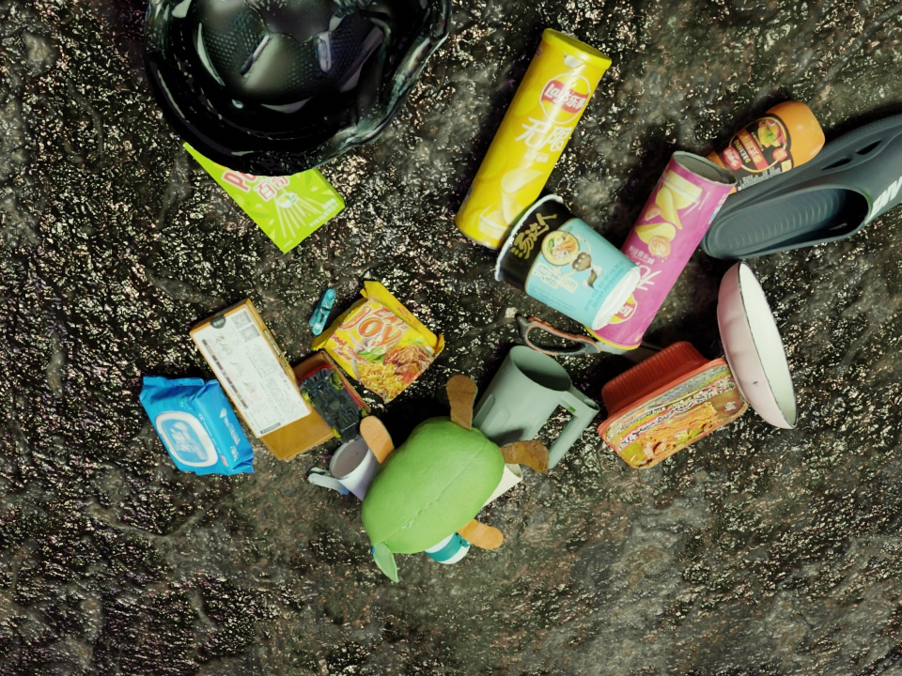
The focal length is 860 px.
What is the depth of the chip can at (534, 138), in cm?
86.8
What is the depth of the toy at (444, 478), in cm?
101.1
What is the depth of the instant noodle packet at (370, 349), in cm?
99.6
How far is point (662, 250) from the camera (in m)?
0.88
